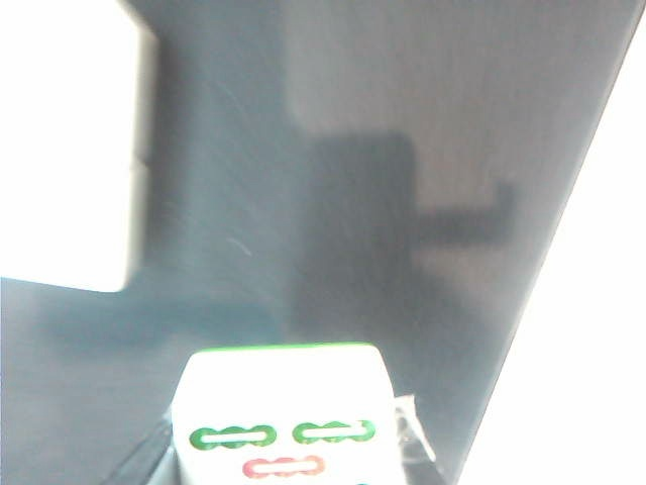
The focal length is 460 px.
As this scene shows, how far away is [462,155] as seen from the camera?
138 millimetres

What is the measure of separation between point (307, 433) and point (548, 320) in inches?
4.47

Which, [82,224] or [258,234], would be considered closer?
[82,224]

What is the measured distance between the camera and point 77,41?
3.99 inches

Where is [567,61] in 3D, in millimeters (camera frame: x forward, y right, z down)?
(132, 68, -52)

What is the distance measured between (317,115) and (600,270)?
111 mm

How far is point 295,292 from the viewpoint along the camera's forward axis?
14.8cm

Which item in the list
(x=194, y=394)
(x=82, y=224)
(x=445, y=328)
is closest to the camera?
(x=194, y=394)

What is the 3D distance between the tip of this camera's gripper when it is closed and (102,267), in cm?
6.3

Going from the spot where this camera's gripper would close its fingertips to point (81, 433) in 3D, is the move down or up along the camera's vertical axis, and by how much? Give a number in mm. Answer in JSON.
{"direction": "down", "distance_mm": 27}

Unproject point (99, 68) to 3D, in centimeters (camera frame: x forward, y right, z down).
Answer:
(10.3, -5.2, -3.9)

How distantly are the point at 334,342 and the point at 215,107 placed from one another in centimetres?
8.3

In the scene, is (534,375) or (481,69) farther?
(534,375)

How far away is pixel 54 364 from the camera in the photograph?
0.147 meters

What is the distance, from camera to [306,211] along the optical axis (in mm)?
139

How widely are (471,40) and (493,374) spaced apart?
0.371 feet

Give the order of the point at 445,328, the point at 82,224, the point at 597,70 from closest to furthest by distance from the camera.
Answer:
1. the point at 82,224
2. the point at 597,70
3. the point at 445,328

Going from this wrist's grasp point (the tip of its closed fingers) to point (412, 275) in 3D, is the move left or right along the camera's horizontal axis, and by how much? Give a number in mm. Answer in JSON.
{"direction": "right", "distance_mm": 36}

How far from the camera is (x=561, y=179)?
0.145 meters

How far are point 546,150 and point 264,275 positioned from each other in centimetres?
9.5

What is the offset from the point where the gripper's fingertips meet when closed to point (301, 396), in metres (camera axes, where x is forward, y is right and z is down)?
(-0.008, 0.003, -0.009)

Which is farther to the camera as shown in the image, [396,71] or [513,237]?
[513,237]

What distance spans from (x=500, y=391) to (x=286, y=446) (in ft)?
0.374

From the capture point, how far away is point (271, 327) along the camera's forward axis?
0.496 ft

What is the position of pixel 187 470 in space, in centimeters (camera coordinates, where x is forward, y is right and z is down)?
(8.1, -2.5, 4.0)

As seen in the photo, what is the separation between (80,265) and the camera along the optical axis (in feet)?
0.385

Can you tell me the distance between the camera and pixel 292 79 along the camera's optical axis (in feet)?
0.408
